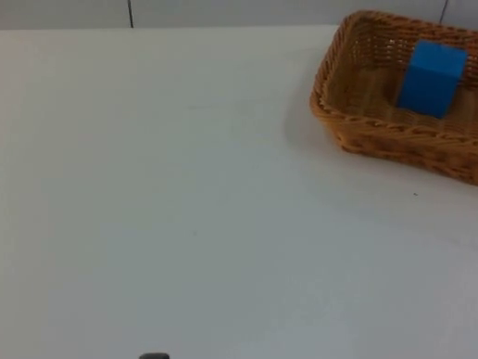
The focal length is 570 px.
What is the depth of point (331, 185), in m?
0.554
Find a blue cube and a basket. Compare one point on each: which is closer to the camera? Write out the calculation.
Blue cube: at (435, 69), depth ≈ 55.3 cm
Basket: at (359, 78), depth ≈ 63.4 cm
Comparison: 55.3 < 63.4
Closer: blue cube
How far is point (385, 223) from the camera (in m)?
0.520
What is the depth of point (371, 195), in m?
0.543
